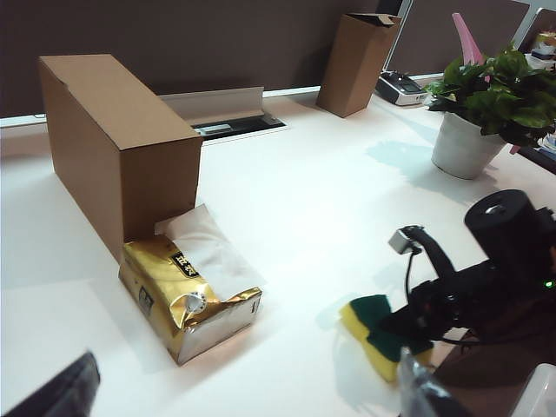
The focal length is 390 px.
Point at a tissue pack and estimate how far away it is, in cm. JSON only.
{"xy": [175, 297], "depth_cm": 39.6}
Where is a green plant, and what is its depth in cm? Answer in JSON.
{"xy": [506, 97], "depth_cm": 76.3}
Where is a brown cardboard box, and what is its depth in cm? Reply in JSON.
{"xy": [126, 155], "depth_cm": 38.0}
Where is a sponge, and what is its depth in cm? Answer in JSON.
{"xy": [361, 314], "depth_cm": 48.6}
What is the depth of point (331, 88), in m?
1.058
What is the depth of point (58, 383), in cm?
8.0
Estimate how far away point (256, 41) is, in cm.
89.6
